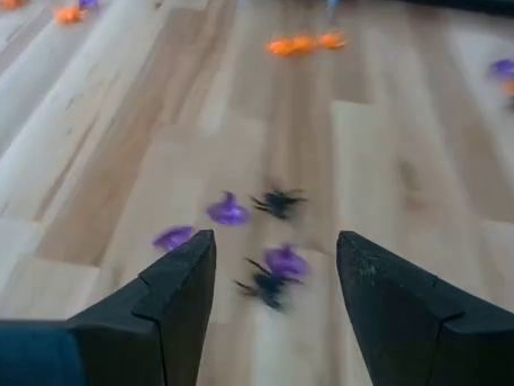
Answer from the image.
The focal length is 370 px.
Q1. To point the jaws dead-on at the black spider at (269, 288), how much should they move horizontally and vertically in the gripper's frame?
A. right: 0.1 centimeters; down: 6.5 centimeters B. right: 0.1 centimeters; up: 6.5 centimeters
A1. A

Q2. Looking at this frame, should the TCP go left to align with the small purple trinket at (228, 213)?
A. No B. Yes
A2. B

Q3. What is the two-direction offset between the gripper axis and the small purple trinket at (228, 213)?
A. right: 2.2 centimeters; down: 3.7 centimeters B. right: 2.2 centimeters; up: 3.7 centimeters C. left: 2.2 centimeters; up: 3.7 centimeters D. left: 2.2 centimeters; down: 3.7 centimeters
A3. D

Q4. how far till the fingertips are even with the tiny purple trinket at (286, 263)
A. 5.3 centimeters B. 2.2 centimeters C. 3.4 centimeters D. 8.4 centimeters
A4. D

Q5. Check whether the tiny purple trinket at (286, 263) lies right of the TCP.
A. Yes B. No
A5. A

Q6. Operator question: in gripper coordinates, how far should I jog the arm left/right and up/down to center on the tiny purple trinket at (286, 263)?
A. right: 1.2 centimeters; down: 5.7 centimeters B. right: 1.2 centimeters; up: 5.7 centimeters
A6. A

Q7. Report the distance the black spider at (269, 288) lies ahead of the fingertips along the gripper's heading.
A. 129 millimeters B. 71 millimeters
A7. B

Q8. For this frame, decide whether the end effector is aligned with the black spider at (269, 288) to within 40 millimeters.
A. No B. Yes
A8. A

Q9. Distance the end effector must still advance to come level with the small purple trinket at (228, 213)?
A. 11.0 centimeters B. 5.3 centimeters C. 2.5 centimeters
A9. A

